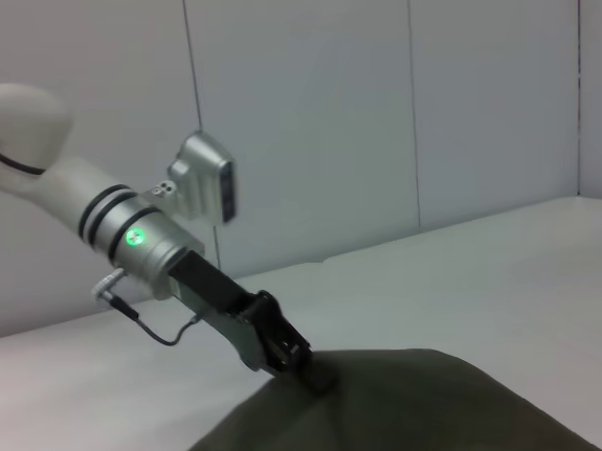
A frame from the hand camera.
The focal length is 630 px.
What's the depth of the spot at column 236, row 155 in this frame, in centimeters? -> 94.7cm
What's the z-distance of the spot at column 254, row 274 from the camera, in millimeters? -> 989mm
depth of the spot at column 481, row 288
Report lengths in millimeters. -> 815mm
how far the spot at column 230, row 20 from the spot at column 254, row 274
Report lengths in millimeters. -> 379mm
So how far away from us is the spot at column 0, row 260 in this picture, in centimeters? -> 83.0cm
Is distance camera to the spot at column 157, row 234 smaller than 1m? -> Yes
